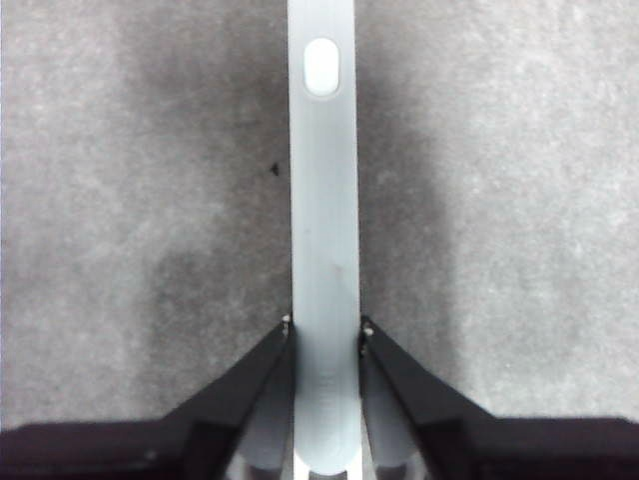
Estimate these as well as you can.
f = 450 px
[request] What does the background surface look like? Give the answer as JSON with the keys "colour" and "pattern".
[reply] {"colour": "grey", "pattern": "mottled"}
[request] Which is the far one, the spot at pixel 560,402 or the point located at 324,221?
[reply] the spot at pixel 560,402
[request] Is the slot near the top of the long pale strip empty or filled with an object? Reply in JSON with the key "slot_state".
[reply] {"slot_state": "empty"}
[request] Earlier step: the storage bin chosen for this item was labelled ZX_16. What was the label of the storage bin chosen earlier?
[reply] ZX_16
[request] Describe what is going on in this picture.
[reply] A long, pale grey-blue strip with a rounded end and an oval mark near the top runs down the middle of the view. Its lower end is between two dark gripper fingers, which look blurry at the bottom of the picture. Behind it is a mottled grey surface with soft shadows.
